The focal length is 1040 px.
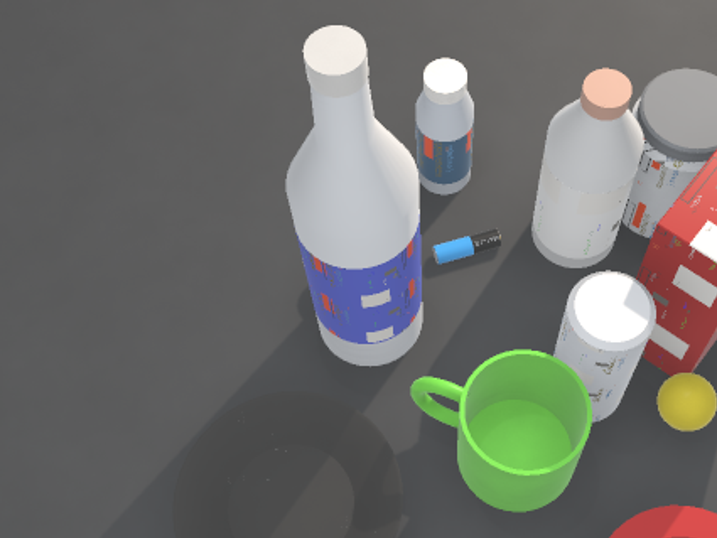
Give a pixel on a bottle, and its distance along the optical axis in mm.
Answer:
[356,209], 565 mm

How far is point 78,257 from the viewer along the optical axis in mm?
799

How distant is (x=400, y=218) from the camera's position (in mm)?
581

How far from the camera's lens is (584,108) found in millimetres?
633

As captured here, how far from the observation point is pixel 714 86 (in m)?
0.690

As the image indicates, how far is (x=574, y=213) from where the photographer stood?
700 millimetres

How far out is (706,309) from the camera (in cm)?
62.4

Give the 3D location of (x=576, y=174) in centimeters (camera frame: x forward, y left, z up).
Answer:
(66.1, -14.0, 6.1)

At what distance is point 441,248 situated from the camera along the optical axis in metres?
0.766

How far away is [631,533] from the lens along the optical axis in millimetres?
626

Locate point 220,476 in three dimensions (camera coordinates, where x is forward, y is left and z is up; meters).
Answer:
(0.702, 0.092, -0.139)
